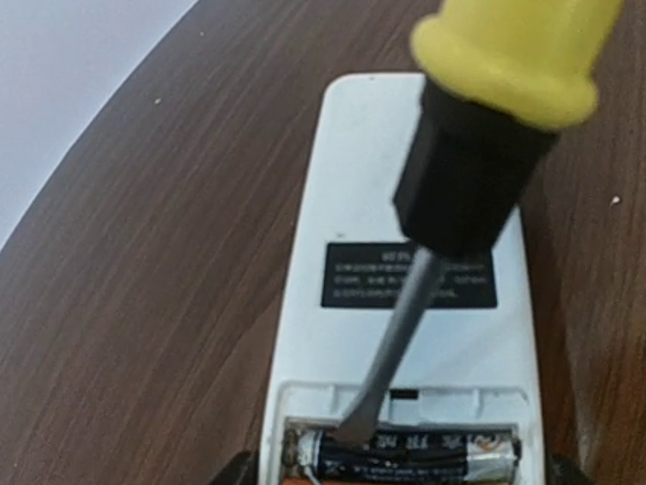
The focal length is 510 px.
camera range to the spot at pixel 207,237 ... 10.0 inches.
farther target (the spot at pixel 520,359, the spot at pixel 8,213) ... The spot at pixel 8,213.
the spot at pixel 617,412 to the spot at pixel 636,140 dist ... 3.7 inches.
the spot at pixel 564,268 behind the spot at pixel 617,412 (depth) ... 1.2 inches.
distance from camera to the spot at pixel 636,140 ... 5.8 inches.
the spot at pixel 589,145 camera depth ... 6.2 inches.
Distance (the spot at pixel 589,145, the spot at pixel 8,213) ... 22.5 inches.
